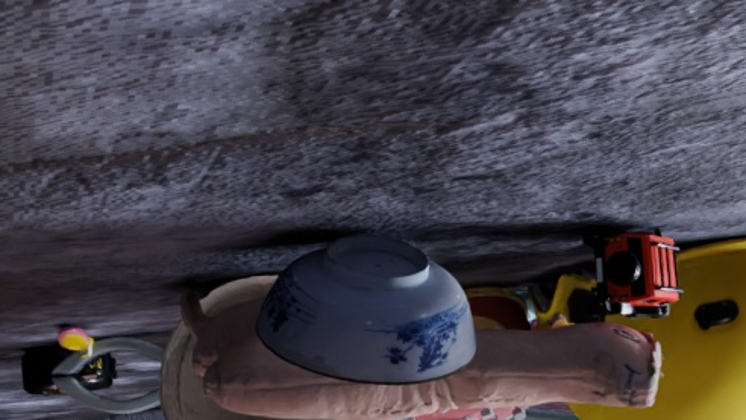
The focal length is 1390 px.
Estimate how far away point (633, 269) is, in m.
0.797
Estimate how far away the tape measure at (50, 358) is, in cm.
118.3
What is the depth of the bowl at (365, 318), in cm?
70.9
